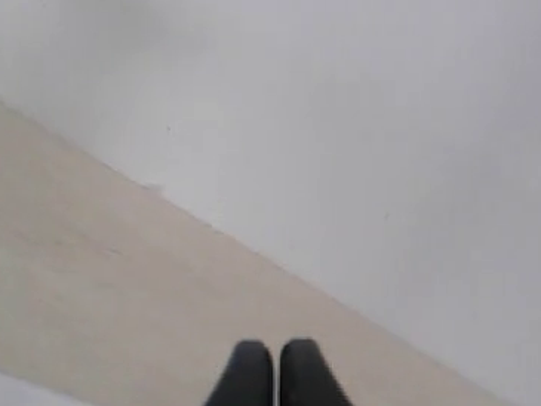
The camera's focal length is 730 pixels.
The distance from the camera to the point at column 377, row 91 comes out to 0.626 m.
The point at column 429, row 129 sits 0.622 m from the camera.
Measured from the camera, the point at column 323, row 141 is 0.653 m away.
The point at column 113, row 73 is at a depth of 0.695 m.
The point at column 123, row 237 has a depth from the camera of 0.606 m.
